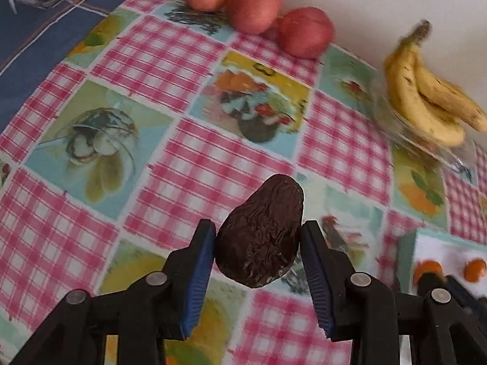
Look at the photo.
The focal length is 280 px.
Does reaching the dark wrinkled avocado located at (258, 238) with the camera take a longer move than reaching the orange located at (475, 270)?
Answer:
no
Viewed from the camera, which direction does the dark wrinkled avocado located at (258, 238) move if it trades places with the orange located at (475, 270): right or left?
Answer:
right
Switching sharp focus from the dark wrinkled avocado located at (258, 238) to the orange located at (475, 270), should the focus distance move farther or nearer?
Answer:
farther
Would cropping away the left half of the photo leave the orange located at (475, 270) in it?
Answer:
yes
